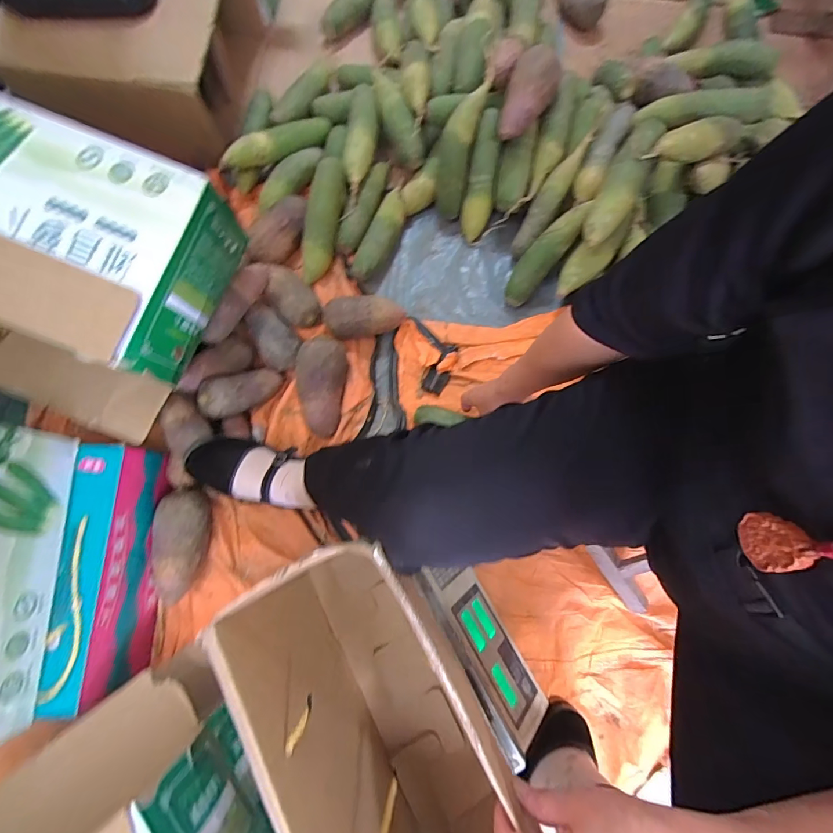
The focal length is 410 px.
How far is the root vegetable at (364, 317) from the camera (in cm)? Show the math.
Opposite edges: (322, 320), (405, 312)
Actual size ≈ 14.8 cm
Apparent size = √((405 - 322)² + (320 - 312)²) = 83 px
Distance = focal length · actual size / apparent size = 410 · 14.8 / 83 = 73.1 cm
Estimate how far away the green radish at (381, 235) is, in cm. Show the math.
Opposite edges: (401, 191), (354, 279)
Actual size ≈ 18.7 cm
Apparent size = √((401 - 354)² + (279 - 191)²) = 100 px
Distance = focal length · actual size / apparent size = 410 · 18.7 / 100 = 76.7 cm
